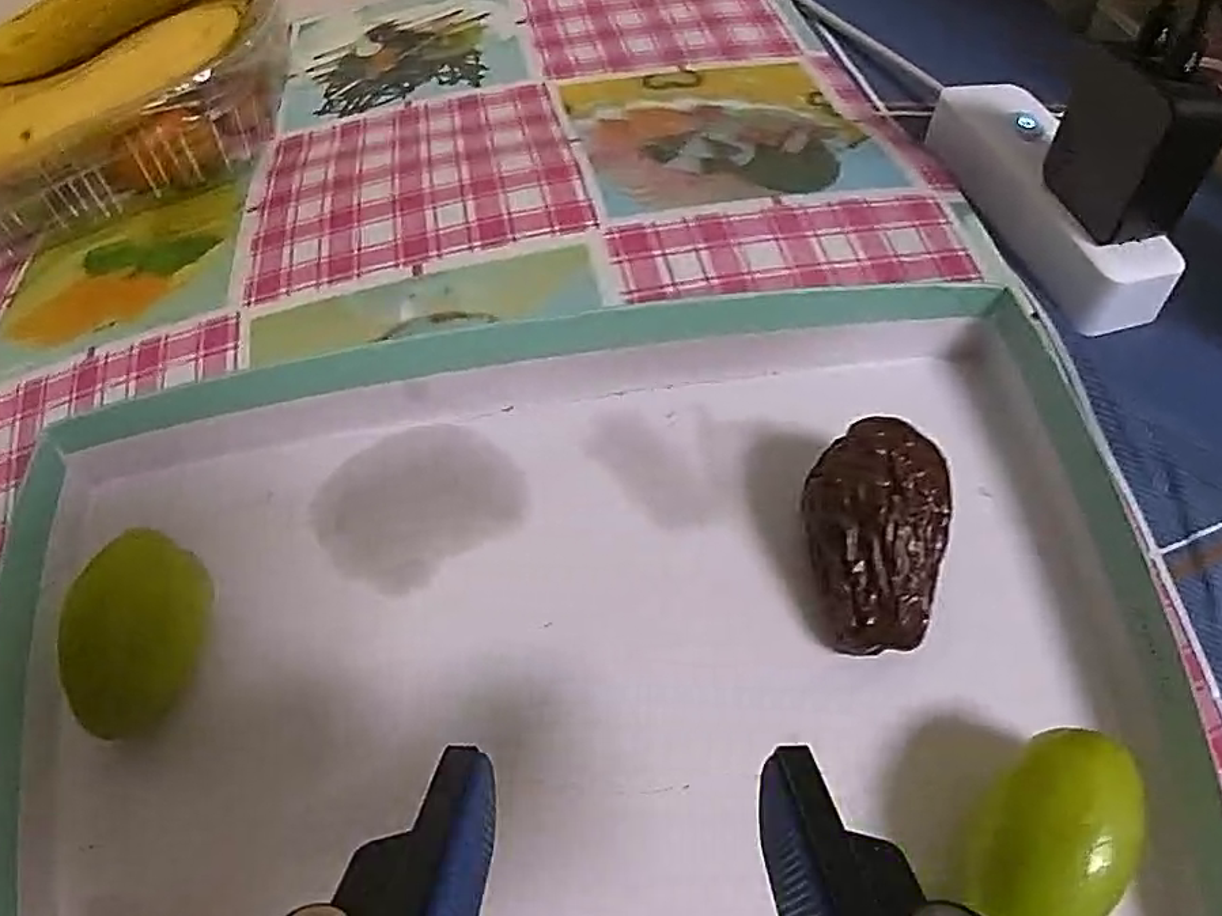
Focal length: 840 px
The maximum extent of the dark wrinkled avocado seen at (877, 489) is roughly 56 mm.
Comparing the green fruit seen at (136, 606) and the white tray, the more distant object is the white tray.
The span of the dark wrinkled avocado seen at (877, 489) from edge to edge is 34 mm.
